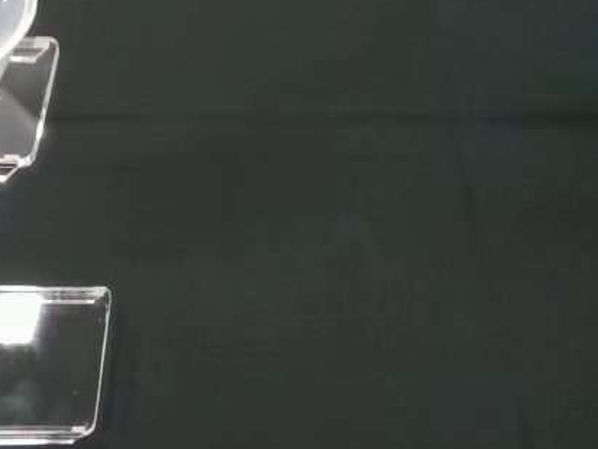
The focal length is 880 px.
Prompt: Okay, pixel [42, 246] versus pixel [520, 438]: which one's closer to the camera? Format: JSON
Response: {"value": "pixel [520, 438]"}

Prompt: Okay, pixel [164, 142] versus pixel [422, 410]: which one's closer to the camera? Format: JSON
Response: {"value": "pixel [422, 410]"}

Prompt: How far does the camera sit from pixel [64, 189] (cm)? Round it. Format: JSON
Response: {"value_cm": 57}

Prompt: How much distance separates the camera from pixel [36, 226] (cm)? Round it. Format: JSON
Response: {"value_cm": 54}

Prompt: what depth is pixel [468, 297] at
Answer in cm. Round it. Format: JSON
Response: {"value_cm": 52}

